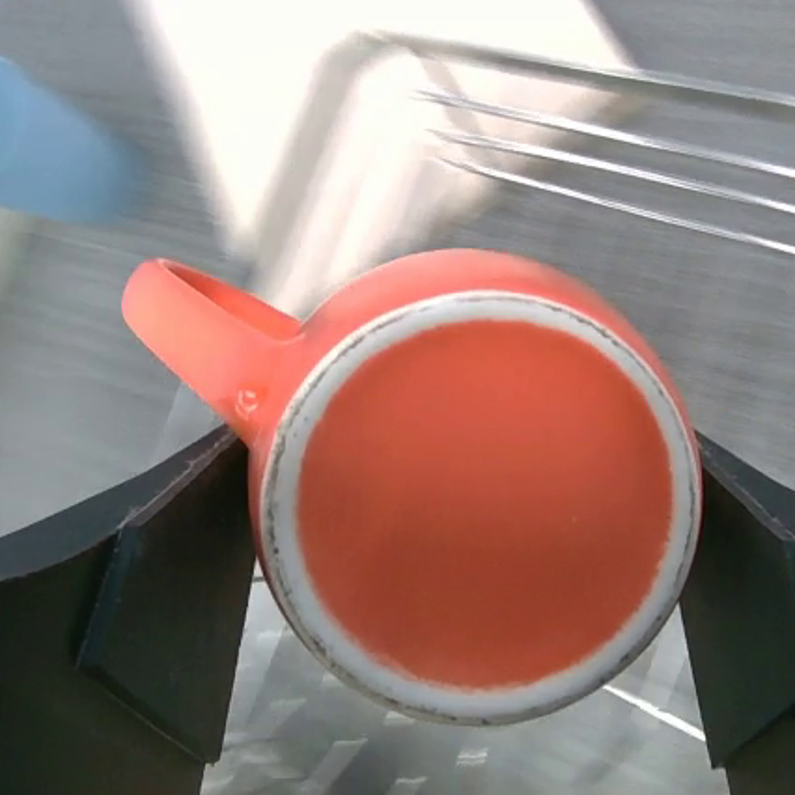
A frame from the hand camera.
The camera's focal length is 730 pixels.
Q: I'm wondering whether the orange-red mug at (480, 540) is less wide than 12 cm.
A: yes
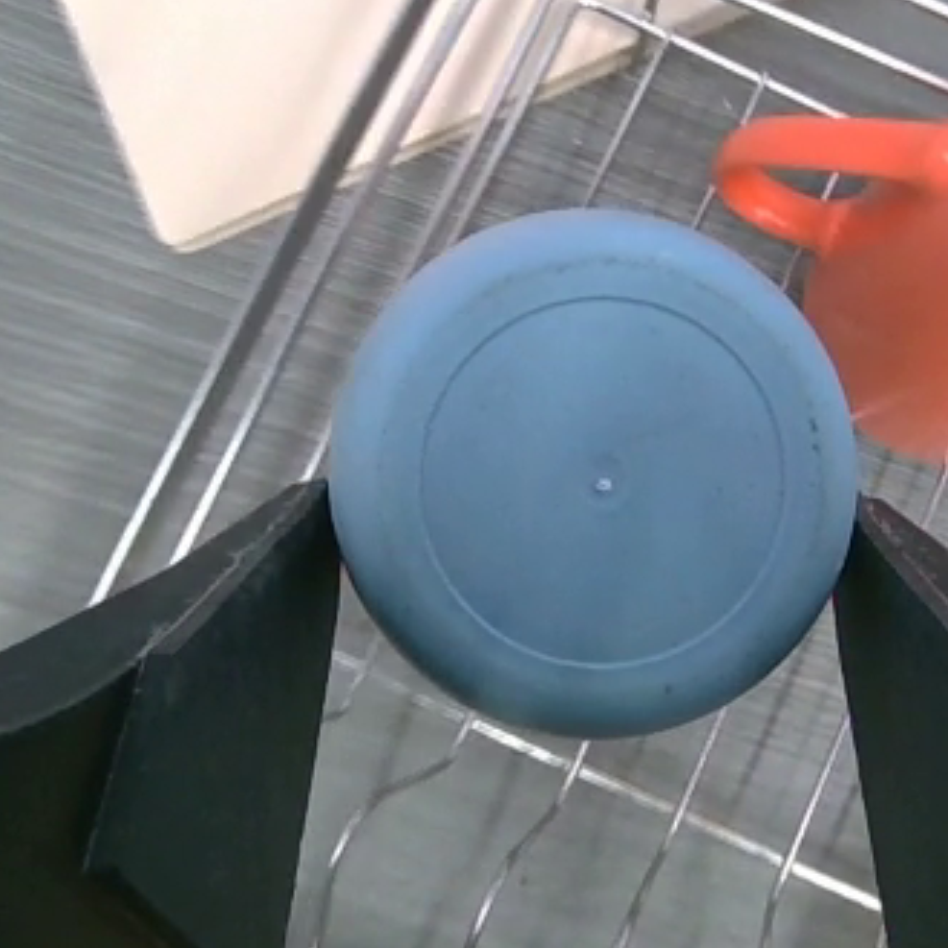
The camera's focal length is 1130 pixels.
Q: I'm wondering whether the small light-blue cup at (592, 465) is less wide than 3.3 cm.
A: no
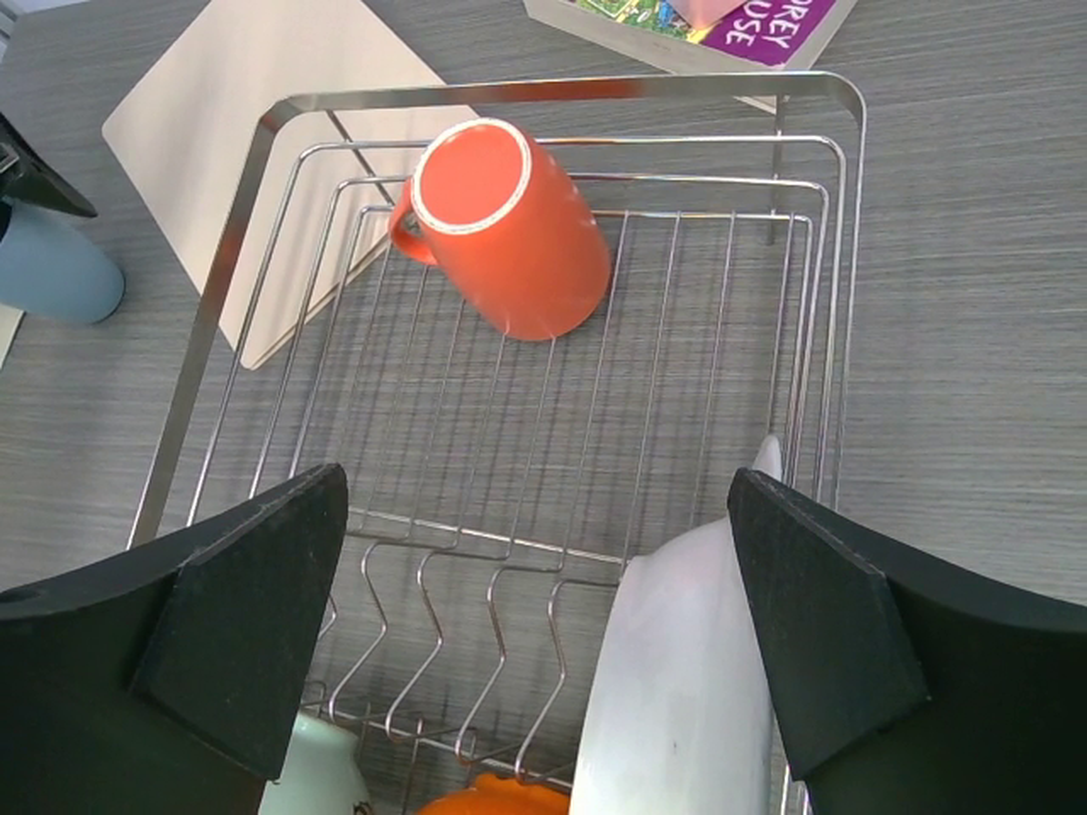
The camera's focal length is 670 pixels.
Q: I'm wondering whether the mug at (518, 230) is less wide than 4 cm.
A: no
